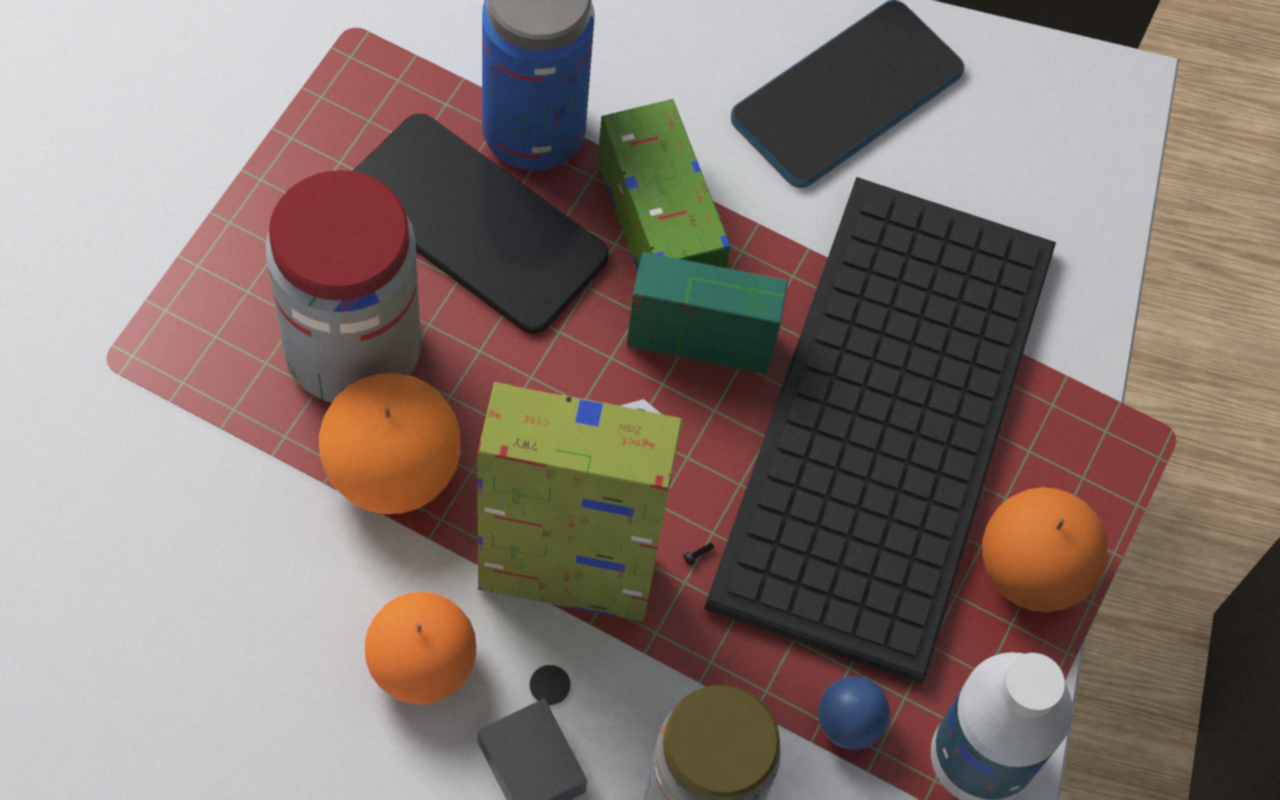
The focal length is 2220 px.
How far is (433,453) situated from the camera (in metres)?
1.227

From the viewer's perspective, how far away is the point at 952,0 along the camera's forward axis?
1739 mm

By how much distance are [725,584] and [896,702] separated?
117 millimetres

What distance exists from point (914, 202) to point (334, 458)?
400mm

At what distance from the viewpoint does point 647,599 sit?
4.017 feet

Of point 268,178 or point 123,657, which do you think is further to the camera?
point 268,178

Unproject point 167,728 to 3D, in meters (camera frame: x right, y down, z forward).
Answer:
(-0.259, 0.180, 1.214)

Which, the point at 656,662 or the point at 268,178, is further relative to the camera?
the point at 268,178

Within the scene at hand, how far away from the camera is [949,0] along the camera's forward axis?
1740 mm

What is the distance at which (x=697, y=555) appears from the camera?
4.173ft

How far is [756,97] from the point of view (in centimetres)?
140.7

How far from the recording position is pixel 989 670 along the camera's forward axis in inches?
45.28

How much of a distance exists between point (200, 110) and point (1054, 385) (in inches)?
21.85

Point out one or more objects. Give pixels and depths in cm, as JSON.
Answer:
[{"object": "bolt", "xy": [697, 553], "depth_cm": 127.2}, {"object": "coin", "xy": [550, 684], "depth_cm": 123.7}]

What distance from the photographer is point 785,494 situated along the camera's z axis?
127.9 centimetres

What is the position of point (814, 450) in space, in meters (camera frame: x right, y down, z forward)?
(0.102, 0.029, 1.292)

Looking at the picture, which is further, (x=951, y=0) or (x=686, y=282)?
(x=951, y=0)

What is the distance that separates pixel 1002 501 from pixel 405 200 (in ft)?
1.326
